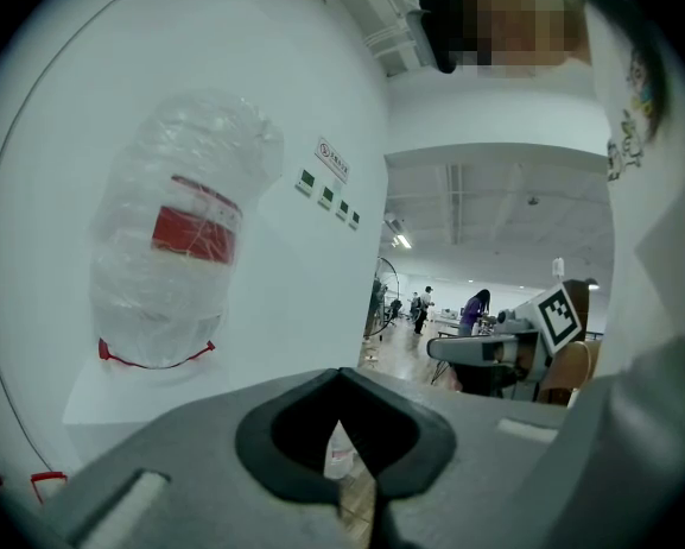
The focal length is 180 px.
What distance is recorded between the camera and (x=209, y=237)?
0.23 m

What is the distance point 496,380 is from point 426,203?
467.1cm

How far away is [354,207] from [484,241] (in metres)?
6.34

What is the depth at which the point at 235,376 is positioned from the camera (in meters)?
0.49

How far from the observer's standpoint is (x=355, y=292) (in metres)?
1.09

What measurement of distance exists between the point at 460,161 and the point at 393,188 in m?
2.87

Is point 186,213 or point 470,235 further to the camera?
point 470,235

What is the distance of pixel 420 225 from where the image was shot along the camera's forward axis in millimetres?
4995

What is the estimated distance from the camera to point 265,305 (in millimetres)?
580

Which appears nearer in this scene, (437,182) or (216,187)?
(216,187)

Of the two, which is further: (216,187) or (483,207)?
(483,207)

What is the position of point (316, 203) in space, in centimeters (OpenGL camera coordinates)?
(-11.2, 30.6, -74.3)

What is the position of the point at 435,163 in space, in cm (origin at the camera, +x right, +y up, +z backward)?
(76.2, 92.4, -126.5)

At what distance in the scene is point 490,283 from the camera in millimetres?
4830

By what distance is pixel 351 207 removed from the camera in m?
0.98

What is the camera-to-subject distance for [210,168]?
20.0 cm

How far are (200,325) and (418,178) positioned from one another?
4189 mm

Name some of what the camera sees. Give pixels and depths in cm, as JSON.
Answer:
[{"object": "upturned bottle", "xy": [182, 243], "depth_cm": 18.9}]
